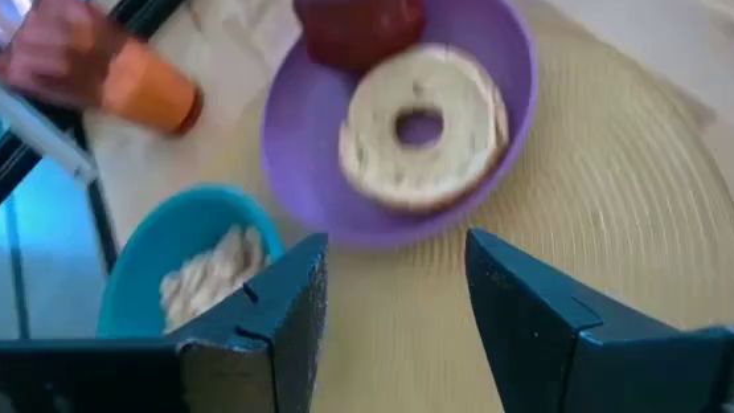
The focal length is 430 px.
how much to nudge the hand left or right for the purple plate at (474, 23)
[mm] right: 65 mm
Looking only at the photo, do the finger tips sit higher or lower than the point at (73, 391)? higher
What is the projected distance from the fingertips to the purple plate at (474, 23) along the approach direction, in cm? 20.3 cm
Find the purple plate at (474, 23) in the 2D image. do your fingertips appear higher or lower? lower
